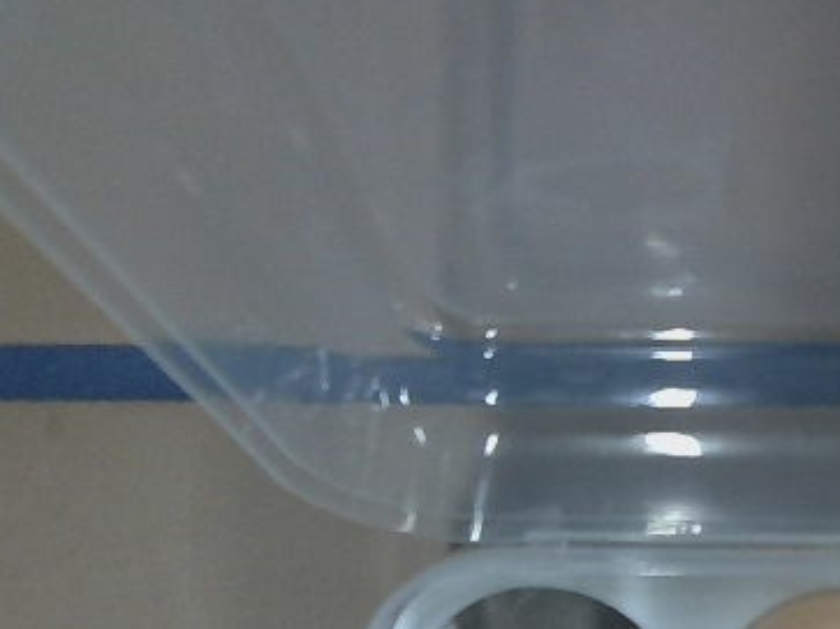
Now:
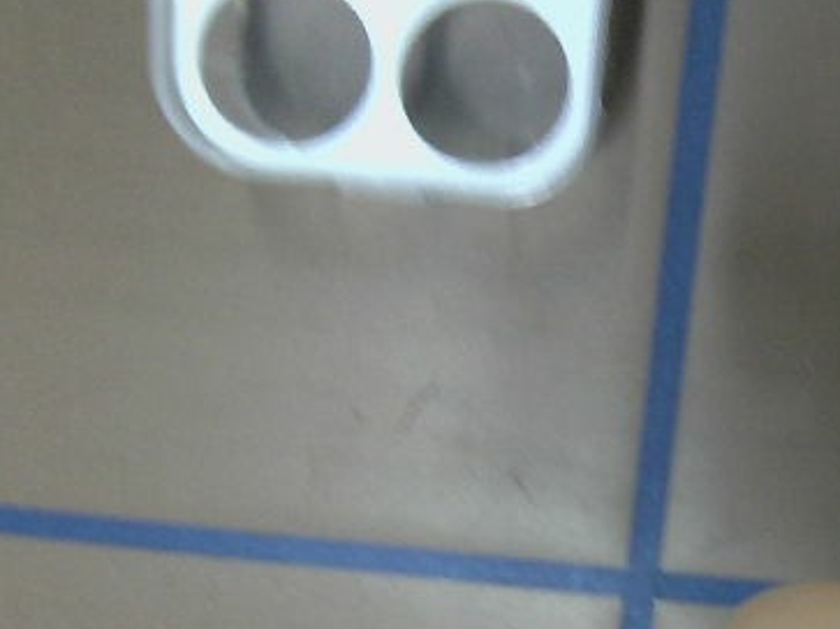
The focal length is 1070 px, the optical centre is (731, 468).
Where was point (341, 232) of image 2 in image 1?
out of view
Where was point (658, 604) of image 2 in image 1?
out of view
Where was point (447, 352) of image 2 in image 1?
out of view
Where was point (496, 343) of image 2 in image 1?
out of view
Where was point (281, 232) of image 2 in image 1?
out of view
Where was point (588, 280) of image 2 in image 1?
out of view
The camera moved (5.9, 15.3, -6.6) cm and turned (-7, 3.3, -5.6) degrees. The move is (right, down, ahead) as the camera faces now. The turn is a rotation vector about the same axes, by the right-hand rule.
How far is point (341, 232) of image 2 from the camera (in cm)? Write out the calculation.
Match in image 1: out of view, so can't triangulate
Depth by eye ≈ 29.2 cm
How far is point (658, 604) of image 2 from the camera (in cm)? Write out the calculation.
Match in image 1: out of view, so can't triangulate
Depth by eye ≈ 32.6 cm
